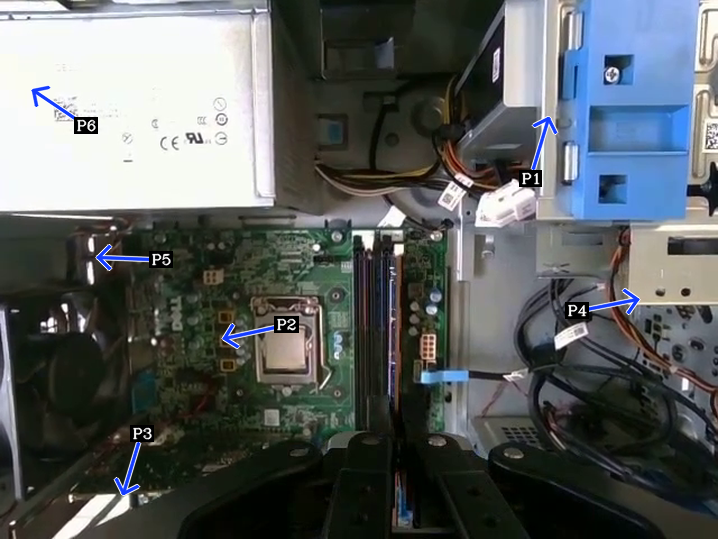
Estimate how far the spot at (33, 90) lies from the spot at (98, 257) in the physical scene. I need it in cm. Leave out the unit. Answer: 13.2
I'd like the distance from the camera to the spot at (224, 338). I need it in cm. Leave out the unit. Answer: 33.0
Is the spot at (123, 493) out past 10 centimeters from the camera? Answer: yes
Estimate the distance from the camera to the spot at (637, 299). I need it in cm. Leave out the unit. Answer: 17.7
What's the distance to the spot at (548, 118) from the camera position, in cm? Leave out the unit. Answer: 16.8
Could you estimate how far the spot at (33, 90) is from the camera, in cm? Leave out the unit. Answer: 18.0
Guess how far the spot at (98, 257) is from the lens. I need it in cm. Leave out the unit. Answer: 28.9
